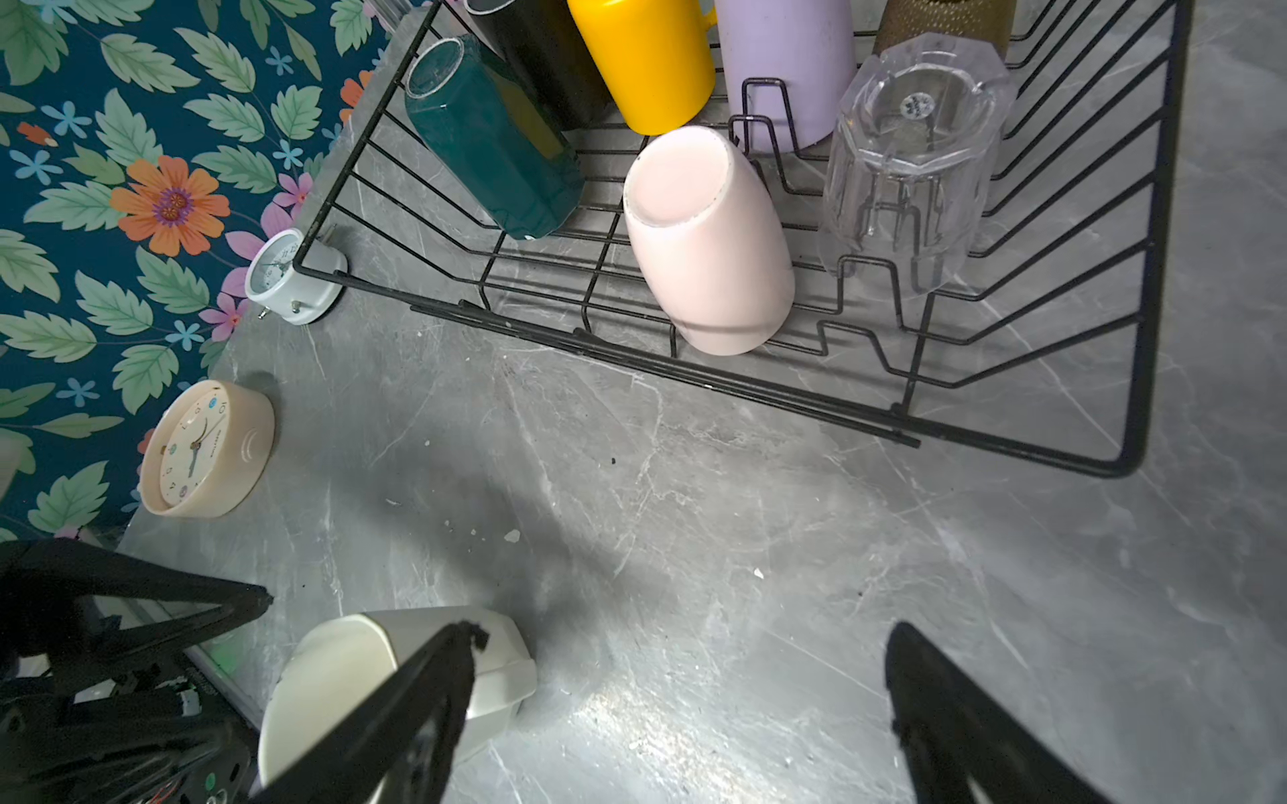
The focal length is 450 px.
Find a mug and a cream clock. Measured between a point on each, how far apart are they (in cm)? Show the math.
Mug: at (708, 241), depth ≈ 19.7 cm
Cream clock: at (212, 439), depth ≈ 42.8 cm
Difference in the image plane ≈ 46.7 cm
Depth difference = 42.8 - 19.7 = 23.1 cm
Straight-line distance = √(difference in the image plane² + depth difference²) = √(46.7² + 23.1²) = 52.1 cm
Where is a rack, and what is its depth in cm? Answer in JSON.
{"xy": [1039, 364], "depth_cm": 24.8}
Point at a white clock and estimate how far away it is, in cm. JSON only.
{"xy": [292, 294], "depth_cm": 44.5}
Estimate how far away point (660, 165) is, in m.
0.205
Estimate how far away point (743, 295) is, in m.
0.229
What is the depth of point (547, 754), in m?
0.273
